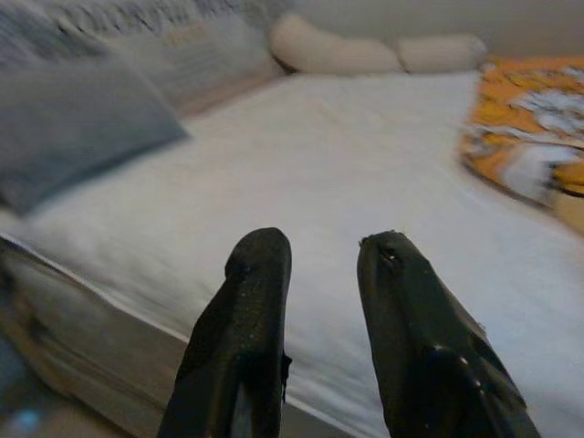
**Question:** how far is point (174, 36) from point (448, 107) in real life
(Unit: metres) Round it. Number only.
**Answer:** 0.75

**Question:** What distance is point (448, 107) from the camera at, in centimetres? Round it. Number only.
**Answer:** 88

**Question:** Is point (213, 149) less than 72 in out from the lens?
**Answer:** Yes.

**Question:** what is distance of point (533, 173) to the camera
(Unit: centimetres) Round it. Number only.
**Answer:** 49

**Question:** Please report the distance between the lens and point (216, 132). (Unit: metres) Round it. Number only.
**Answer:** 0.89

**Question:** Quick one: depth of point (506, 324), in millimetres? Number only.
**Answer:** 348

